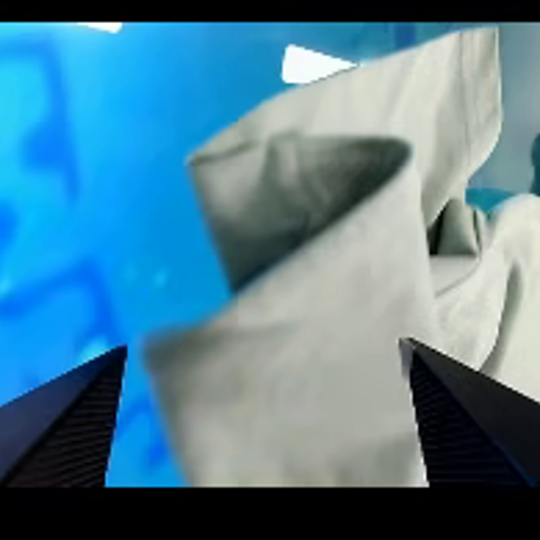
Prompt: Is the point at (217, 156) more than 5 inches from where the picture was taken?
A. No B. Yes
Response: B. Yes

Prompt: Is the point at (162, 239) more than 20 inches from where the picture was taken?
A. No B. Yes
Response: A. No

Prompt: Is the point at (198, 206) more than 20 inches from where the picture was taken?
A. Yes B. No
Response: B. No

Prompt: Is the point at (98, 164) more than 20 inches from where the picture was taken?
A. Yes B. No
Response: B. No

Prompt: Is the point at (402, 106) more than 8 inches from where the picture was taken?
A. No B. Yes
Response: B. Yes

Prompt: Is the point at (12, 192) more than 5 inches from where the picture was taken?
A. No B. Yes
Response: B. Yes

